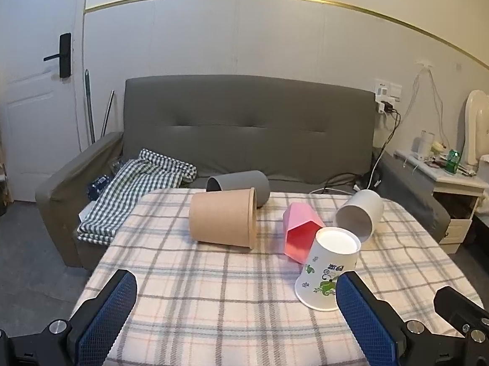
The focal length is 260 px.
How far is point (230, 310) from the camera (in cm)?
27.2
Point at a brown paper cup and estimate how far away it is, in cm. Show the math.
Pixel: (220, 215)
Opposite edges: (189, 220), (255, 218)
Size in pixels = √((255 − 189)² + (220 − 218)²) = 66 px
Real size ≈ 9.0 cm
Distance = focal length × real size ÷ size in pixels = 260 × 9.0 ÷ 66 = 35.5 cm
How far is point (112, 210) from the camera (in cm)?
77.3
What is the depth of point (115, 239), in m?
0.372
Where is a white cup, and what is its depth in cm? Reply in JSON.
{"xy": [334, 251], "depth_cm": 24.6}
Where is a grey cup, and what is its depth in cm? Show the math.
Pixel: (241, 180)
Opposite edges: (216, 175), (269, 192)
Size in pixels = √((269 − 216)² + (192 − 175)²) = 56 px
Real size ≈ 10.1 cm
Distance = focal length × real size ÷ size in pixels = 260 × 10.1 ÷ 56 = 46.9 cm
